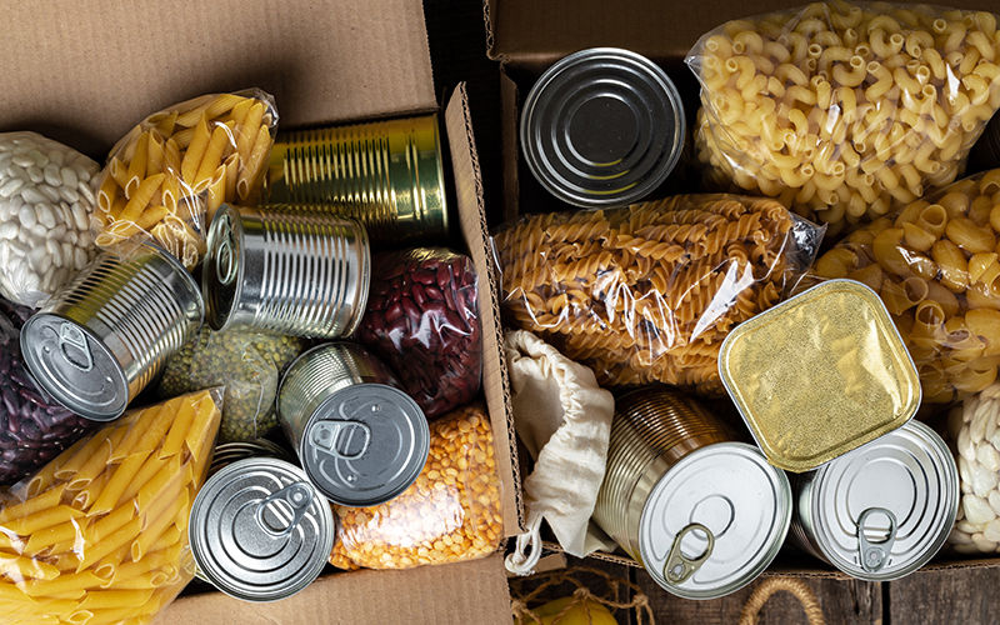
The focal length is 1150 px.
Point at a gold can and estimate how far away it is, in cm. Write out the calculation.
Position in the image: (689, 498)
Endpoints: (619, 398), (751, 580)
Size in the image = √((751 − 619)² + (580 − 398)²) = 225 px
Physical size ≈ 11.1 cm
Distance from the camera = focal length × physical size / size in the image = 1150 × 11.1 / 225 = 56.7 cm
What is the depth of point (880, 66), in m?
0.550
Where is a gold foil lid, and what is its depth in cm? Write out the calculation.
Position in the image: (819, 375)
Endpoints: (736, 403), (904, 345)
Size in the image = √((904 − 736)² + (403 − 345)²) = 178 px
Physical size ≈ 8.5 cm
Distance from the camera = focal length × physical size / size in the image = 1150 × 8.5 / 178 = 54.9 cm
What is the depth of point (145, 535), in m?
0.526
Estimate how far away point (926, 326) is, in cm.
56.2
